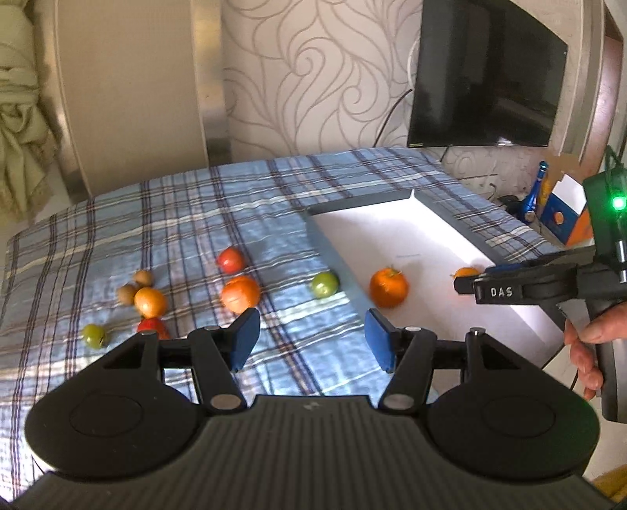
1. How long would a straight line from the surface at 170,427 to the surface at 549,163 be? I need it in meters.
1.657 meters
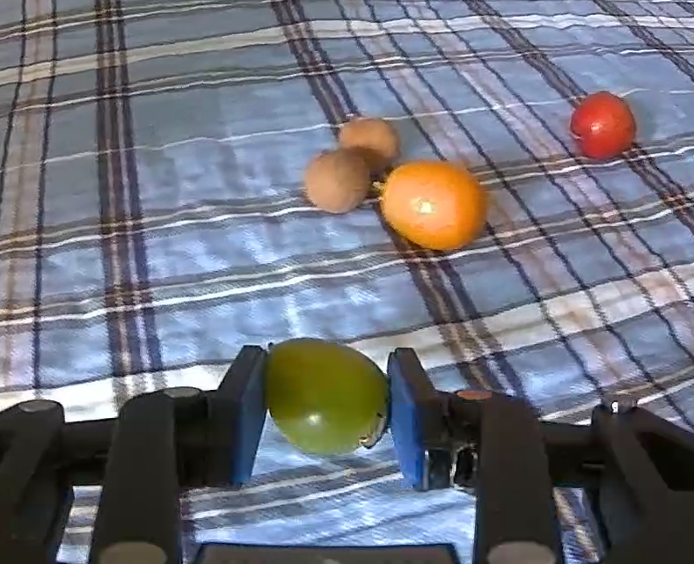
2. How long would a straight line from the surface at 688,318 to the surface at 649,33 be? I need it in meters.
0.259 meters
